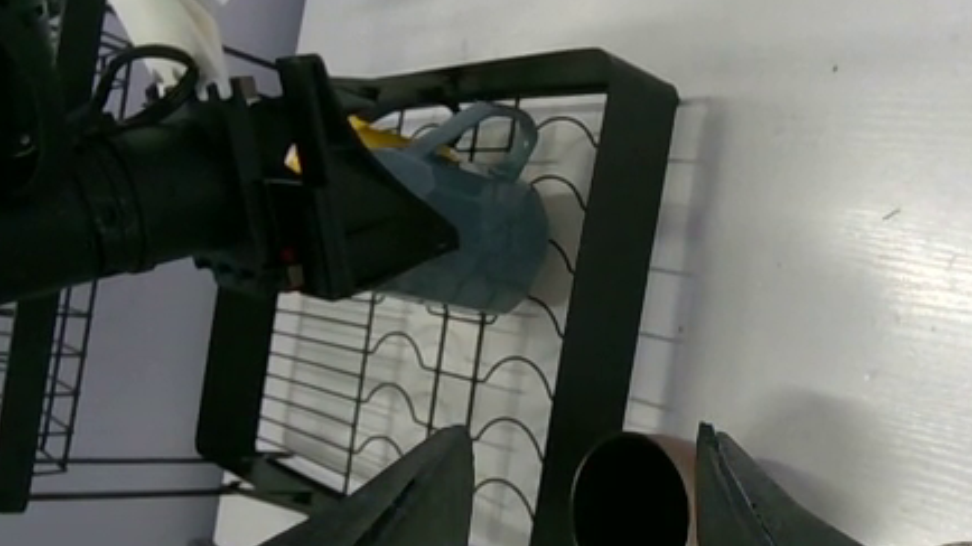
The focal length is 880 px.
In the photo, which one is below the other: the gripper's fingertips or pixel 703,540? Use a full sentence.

Pixel 703,540 appears below the gripper's fingertips in the photo.

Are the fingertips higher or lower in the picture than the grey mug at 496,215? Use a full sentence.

The fingertips are lower in the picture.

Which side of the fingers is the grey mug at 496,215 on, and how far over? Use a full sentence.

Laterally, the grey mug at 496,215 lies away from the gripper tips by 5.8 centimeters left.

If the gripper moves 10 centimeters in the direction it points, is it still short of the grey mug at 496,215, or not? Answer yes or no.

yes

